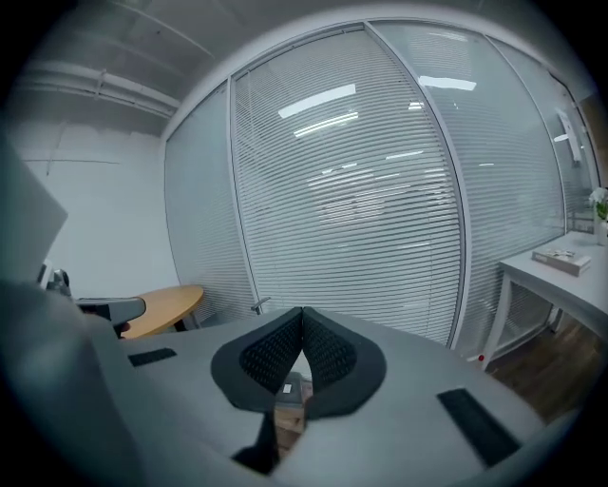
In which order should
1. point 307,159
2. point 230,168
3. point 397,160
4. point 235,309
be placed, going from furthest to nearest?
1. point 235,309
2. point 230,168
3. point 307,159
4. point 397,160

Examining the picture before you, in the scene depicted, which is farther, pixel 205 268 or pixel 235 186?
pixel 205 268

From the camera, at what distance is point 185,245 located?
3.024 ft

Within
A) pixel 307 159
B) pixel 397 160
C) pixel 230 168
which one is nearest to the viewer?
pixel 397 160

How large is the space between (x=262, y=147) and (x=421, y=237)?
790 mm

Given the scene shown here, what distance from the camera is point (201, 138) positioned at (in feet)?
2.472

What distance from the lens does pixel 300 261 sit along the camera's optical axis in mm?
623

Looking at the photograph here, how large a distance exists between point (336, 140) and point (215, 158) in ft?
2.362

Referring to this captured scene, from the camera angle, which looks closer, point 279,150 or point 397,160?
point 397,160

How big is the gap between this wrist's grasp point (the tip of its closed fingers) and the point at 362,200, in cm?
49.9

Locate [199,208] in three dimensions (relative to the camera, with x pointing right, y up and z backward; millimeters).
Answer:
(-698, 208, -812)

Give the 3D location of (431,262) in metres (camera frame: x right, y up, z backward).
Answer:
(0.484, -0.087, -0.444)

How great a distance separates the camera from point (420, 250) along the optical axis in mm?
456

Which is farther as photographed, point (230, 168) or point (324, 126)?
point (230, 168)

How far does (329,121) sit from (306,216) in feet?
1.379

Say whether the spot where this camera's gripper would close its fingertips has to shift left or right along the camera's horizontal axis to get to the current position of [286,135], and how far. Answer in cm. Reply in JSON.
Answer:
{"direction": "left", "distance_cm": 8.1}

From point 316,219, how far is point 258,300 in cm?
53.4

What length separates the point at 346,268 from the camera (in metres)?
0.561

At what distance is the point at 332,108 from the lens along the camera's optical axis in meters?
0.482

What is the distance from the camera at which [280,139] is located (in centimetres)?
57.5

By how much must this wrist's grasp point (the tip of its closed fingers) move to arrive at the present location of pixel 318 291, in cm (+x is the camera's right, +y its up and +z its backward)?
(6.4, -17.3, -50.5)

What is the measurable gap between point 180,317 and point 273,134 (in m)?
0.983

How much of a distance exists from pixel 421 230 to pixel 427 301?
295 mm

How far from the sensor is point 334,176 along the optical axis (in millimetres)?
526

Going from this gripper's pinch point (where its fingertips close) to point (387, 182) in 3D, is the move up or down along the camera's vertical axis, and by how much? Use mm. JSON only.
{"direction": "up", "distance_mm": 267}

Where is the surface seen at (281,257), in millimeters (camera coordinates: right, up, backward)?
(-111, -78, -651)

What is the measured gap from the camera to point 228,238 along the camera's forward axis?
754 mm
